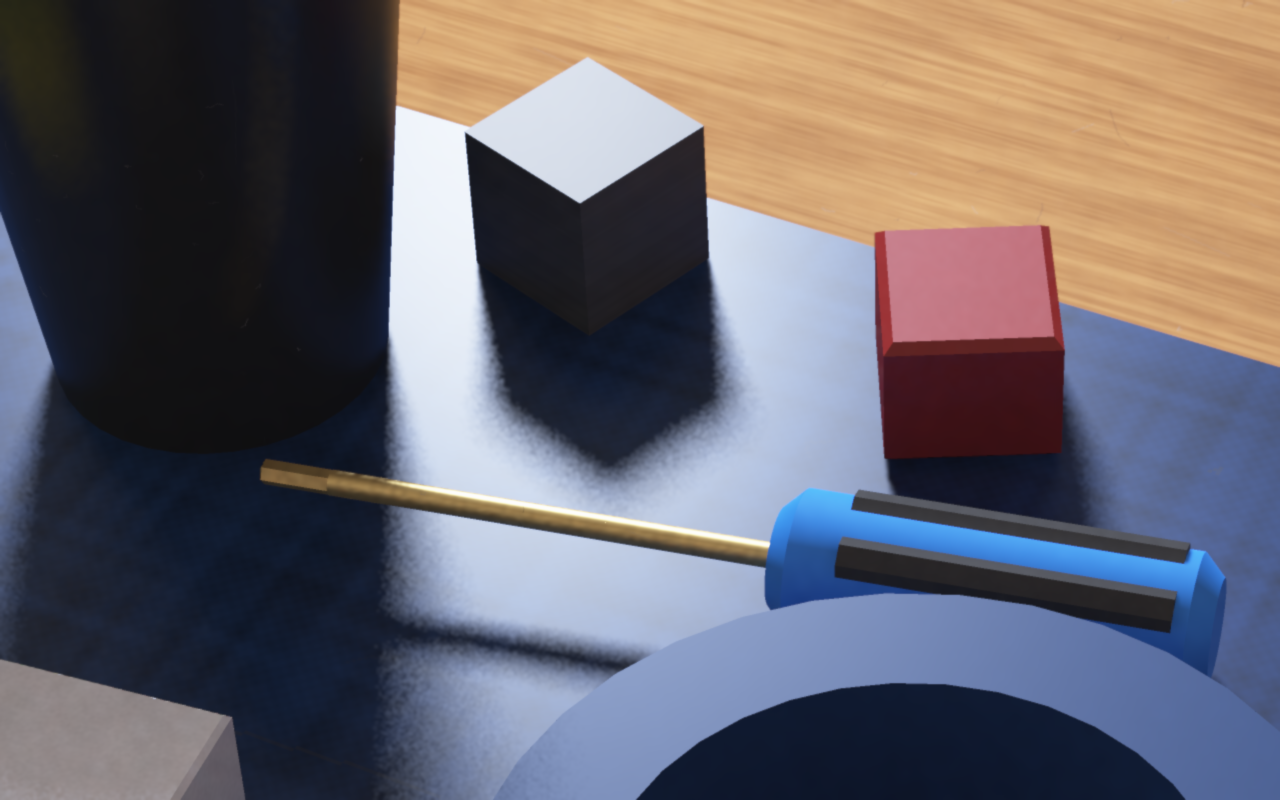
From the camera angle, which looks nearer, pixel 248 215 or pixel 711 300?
pixel 248 215

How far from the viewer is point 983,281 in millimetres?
556

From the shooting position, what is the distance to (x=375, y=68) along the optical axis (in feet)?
1.77

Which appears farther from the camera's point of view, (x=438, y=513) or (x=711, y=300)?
(x=711, y=300)

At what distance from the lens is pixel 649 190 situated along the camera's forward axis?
0.58 meters

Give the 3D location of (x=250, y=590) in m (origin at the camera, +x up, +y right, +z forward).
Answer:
(-0.026, -0.054, 0.547)

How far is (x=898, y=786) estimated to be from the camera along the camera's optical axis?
1.661 feet

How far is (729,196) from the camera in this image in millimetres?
1642

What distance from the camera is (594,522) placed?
0.54 meters

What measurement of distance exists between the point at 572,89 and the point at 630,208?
0.02 metres

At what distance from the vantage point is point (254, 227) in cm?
53.8

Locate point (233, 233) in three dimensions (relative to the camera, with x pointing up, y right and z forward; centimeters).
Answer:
(2.3, -5.5, 53.7)

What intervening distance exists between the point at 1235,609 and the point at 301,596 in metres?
0.13

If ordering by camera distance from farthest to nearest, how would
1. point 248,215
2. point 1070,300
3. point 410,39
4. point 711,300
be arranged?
point 410,39 → point 1070,300 → point 711,300 → point 248,215

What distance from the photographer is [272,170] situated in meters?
0.53

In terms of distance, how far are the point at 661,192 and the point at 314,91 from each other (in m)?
0.07

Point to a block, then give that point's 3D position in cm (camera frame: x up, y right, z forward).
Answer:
(968, 342), at (0.8, 4.5, 54.6)

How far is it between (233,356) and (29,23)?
0.213 feet
